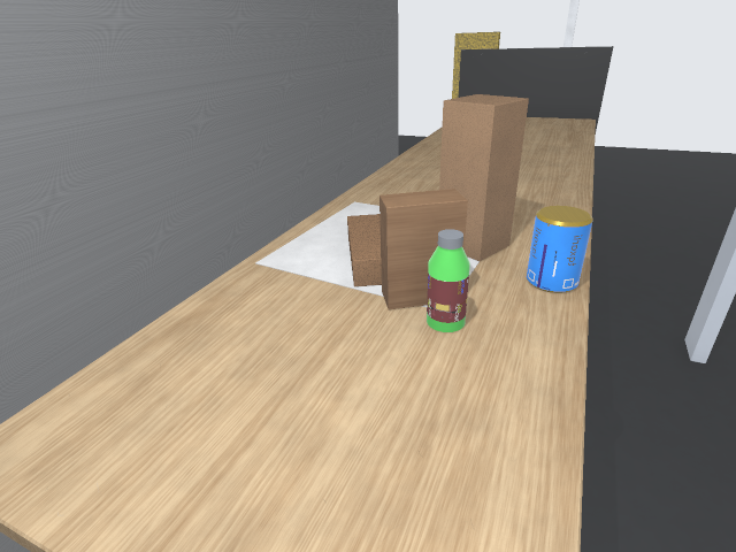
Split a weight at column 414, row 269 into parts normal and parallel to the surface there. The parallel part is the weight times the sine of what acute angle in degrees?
90°

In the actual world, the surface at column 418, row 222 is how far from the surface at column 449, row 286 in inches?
4 inches

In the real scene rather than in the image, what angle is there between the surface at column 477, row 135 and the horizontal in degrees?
90°

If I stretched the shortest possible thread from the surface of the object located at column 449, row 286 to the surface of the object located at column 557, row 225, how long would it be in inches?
5 inches

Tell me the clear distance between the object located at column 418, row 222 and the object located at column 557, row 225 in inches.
5 inches

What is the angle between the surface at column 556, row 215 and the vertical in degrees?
89°

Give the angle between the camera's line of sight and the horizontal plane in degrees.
29°

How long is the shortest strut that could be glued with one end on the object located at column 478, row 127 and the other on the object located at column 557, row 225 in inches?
3 inches

